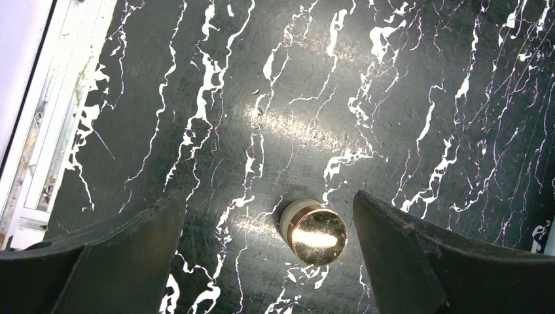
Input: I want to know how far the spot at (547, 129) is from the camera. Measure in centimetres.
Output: 37.3 centimetres
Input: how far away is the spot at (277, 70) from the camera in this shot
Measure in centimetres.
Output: 28.8 centimetres
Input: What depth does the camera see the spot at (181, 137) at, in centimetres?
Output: 27.2 centimetres
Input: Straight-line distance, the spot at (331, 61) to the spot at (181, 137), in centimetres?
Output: 17.4 centimetres
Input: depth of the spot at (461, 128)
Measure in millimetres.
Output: 343 millimetres
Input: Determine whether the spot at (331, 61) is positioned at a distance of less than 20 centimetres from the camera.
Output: no
